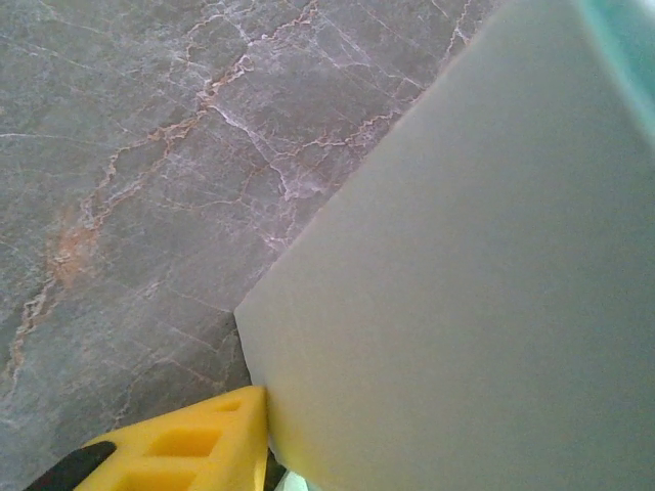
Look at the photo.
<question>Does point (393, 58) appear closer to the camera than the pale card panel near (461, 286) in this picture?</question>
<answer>No.</answer>
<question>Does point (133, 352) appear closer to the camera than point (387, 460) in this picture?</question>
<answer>No.</answer>
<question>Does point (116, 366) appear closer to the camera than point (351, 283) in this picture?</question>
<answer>No.</answer>
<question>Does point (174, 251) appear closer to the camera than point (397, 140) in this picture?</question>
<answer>No.</answer>
